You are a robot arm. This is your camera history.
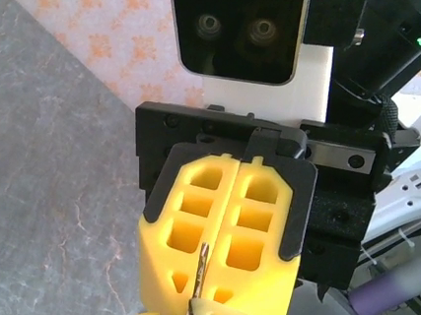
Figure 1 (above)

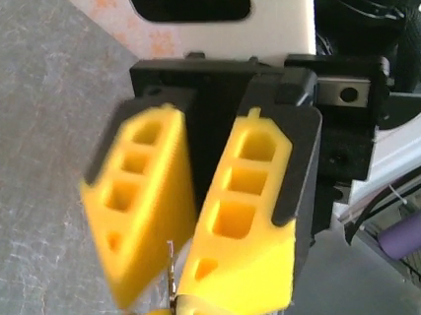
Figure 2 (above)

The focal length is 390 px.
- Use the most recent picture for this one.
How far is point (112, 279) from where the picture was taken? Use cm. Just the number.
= 10.0
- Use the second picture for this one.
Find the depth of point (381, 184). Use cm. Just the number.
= 45.3
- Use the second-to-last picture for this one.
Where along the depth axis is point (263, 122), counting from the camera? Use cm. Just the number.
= 15.6
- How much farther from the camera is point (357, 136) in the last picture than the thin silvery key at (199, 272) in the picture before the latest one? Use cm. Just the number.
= 3.7
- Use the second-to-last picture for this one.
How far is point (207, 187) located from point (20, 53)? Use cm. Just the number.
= 60.3
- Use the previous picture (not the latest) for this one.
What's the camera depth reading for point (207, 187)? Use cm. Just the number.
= 13.7
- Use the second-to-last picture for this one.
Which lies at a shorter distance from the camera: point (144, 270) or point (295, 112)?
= point (144, 270)
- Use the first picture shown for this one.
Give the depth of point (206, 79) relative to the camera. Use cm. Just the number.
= 16.8
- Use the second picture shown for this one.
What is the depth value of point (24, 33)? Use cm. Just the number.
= 56.5
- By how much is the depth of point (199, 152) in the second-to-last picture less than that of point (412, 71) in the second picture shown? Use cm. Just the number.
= 7.9
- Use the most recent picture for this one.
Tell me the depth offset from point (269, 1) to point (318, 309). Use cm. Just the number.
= 48.3
